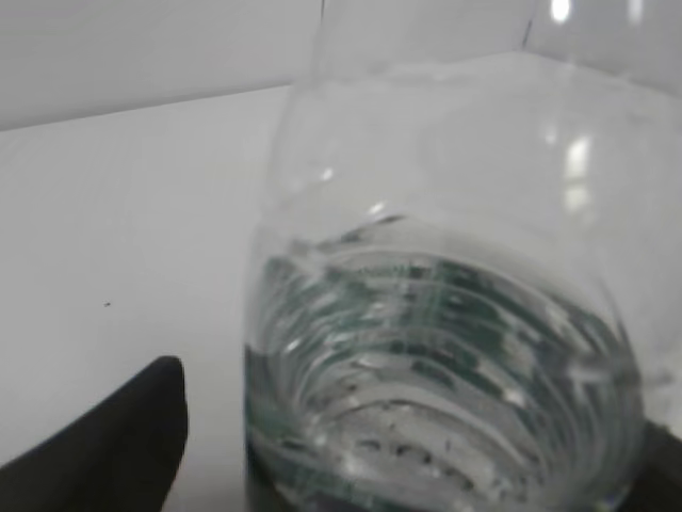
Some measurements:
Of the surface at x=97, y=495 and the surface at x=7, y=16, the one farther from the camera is the surface at x=7, y=16.
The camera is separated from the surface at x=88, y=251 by 229 millimeters.
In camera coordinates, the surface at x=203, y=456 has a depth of 154 millimeters.
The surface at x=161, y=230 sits 249 millimeters from the camera.
